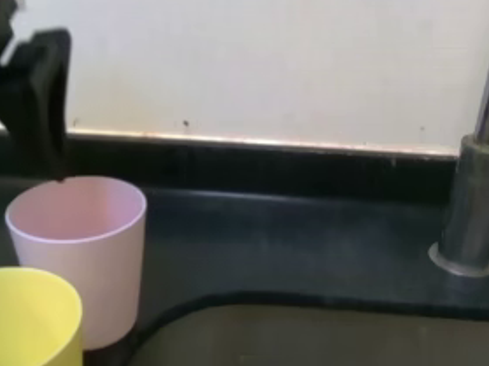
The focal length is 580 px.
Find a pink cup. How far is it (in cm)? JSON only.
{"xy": [77, 218], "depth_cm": 34.6}
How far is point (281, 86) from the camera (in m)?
0.473
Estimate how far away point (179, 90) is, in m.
0.483
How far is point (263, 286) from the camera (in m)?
0.384
